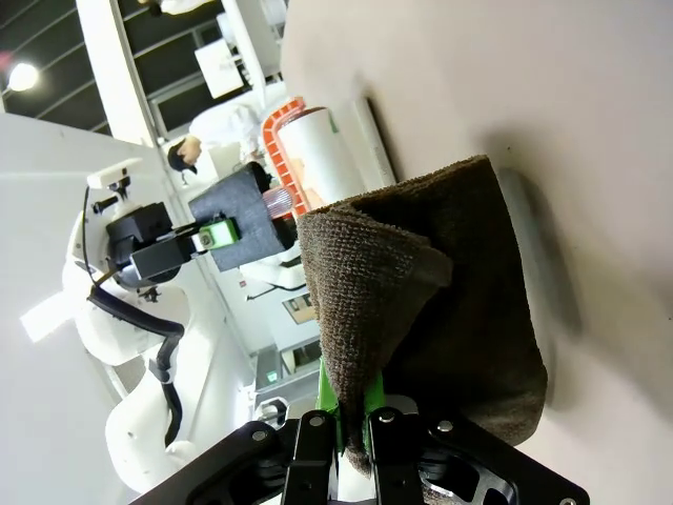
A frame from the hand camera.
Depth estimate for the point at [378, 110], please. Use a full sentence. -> Judging by eye, the point at [378, 110] is 10.7 inches from the camera.
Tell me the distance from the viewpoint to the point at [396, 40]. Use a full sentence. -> The distance from the camera to the point at [396, 40] is 7.3 inches.
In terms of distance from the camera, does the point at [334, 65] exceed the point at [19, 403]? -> No.
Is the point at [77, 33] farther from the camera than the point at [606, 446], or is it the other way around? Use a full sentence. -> Ranking the point at [77, 33] and the point at [606, 446] by depth, the farther comes out as the point at [77, 33].
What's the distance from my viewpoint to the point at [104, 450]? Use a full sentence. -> The picture puts the point at [104, 450] at a depth of 74.2 inches.
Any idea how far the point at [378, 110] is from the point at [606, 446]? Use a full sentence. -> Measured in 3D, the distance from the point at [378, 110] to the point at [606, 446] is 10.2 inches.
